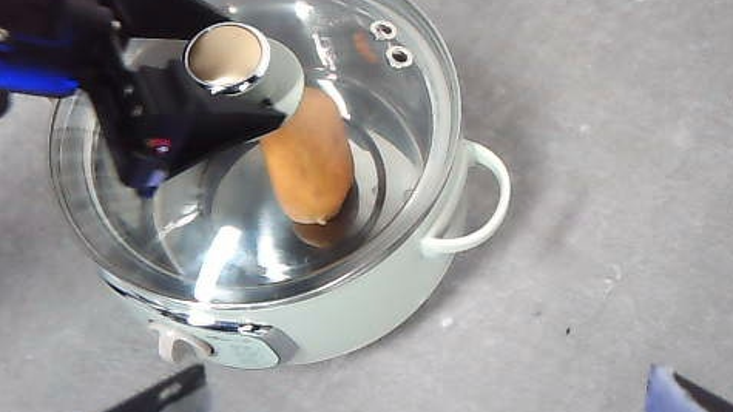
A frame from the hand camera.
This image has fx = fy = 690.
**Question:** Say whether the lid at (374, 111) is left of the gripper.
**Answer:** Yes.

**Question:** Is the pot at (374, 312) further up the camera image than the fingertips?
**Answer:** Yes.

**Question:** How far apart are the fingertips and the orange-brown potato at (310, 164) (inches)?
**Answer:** 12.4 inches.

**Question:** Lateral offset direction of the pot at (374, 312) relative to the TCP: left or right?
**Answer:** Left.

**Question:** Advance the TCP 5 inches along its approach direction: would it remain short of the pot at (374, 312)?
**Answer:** Yes.

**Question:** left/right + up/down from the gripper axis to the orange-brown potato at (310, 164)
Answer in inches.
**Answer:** Left: 2.9 inches, down: 1.4 inches.

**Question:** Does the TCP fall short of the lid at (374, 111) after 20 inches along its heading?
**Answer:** No.

